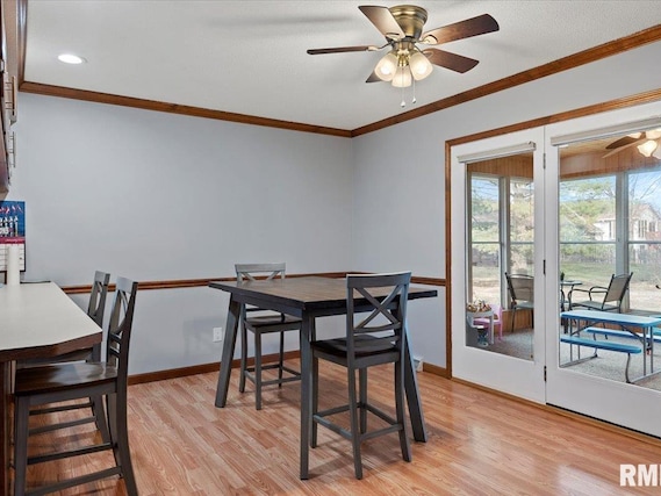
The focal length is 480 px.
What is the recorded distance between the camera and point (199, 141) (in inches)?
167

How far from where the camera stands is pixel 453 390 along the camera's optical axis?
3.66 meters

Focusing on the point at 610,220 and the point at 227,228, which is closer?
the point at 610,220

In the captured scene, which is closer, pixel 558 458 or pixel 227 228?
pixel 558 458

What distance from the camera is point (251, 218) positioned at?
4505 millimetres

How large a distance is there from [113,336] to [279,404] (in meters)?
1.48

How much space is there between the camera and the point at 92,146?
3.79 m

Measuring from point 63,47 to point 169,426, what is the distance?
2.38 meters

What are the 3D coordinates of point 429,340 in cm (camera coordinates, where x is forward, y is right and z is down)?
(419, 87, 82)

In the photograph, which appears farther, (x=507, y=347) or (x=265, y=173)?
(x=265, y=173)

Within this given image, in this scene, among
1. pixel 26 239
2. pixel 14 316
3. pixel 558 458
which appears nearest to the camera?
pixel 14 316

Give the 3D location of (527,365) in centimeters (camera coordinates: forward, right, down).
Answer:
(334, 139, 83)

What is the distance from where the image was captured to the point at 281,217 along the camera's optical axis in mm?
4678

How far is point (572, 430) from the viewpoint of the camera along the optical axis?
286 centimetres

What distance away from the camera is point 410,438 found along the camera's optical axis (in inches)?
109

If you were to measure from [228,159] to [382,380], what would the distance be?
2.37 meters

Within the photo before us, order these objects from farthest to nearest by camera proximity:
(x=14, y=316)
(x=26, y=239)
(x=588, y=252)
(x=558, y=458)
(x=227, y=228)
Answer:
(x=227, y=228), (x=26, y=239), (x=588, y=252), (x=558, y=458), (x=14, y=316)

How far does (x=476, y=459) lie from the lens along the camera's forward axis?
250 centimetres

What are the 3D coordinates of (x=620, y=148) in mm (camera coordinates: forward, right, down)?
(2820, 1737, -598)

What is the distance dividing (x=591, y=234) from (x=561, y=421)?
120 centimetres

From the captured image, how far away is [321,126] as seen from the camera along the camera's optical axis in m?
4.84

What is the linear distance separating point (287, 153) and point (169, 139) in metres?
1.13

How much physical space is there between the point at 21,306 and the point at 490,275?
119 inches
